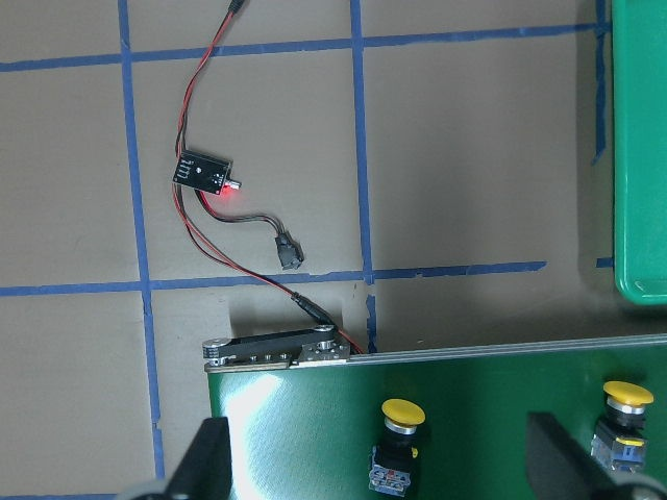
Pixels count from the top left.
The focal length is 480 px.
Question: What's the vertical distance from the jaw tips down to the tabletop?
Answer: About 35.2 centimetres

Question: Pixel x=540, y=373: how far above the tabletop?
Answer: About 7.2 centimetres

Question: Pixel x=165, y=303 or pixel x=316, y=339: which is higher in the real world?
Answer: Pixel x=316, y=339

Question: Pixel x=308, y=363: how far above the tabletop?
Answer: About 7.1 centimetres

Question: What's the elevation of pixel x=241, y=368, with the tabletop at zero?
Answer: About 7.4 centimetres

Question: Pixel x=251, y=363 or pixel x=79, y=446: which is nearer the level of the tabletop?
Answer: Pixel x=79, y=446

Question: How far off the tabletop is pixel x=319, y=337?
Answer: About 4.5 centimetres

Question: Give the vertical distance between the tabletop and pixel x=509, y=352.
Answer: About 7.3 centimetres

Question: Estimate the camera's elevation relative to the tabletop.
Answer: About 50.7 centimetres

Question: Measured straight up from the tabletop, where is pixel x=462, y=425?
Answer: About 7.3 centimetres

